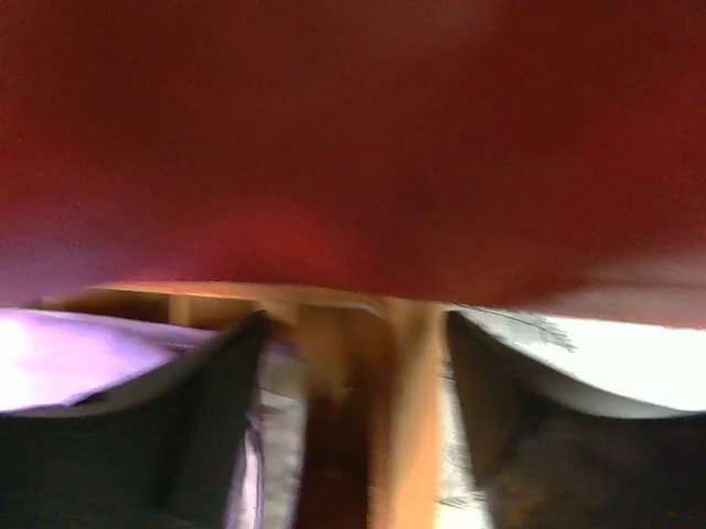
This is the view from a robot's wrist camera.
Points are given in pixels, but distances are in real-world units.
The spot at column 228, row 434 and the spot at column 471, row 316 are 9.4 centimetres apart.
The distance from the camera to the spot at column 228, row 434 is 10.8 centimetres.
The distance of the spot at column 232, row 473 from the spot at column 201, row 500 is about 2.1 centimetres.
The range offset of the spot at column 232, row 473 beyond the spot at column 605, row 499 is 5.2 centimetres.
